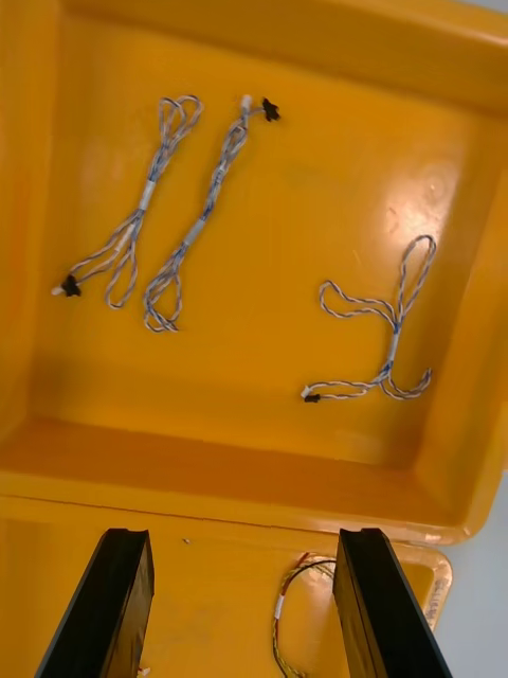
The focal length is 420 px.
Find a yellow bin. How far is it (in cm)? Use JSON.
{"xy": [375, 128], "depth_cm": 27.8}
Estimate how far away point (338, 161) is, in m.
0.280
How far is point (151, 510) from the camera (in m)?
0.257
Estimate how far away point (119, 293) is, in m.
0.287
